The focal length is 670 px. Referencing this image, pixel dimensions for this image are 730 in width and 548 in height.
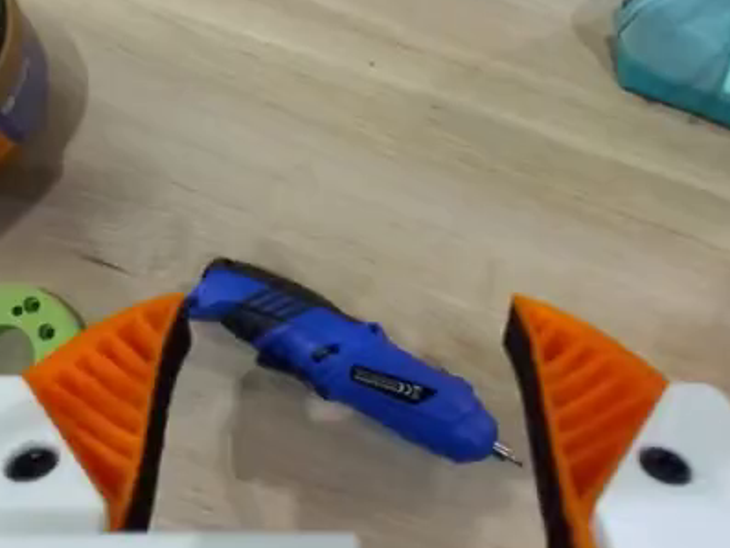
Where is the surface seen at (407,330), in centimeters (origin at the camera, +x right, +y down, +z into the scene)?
(2.7, 3.7, 44.1)

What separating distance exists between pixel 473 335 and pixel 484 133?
141 mm

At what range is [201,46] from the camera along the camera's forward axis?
45.9 cm

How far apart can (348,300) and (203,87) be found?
0.579 feet

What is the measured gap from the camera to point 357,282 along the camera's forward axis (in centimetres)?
44.3

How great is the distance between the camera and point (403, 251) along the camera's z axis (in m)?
0.45

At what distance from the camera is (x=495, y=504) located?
42.8 cm

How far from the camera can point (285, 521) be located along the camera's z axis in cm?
41.0

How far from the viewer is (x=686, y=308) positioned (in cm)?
46.6

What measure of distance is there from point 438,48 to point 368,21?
53mm

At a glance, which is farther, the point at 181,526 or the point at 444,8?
the point at 444,8

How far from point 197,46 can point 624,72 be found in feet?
0.97

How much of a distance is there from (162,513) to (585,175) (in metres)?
0.36

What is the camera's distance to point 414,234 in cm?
45.3

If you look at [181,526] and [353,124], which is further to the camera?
[353,124]

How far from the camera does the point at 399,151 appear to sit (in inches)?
18.21

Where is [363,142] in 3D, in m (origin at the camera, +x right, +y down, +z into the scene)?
(-0.002, -0.090, 0.460)

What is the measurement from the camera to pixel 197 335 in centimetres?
42.3

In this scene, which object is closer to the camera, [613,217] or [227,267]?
[227,267]

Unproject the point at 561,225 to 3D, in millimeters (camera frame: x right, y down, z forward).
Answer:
(134, -33, 466)

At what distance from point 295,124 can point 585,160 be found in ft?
0.67
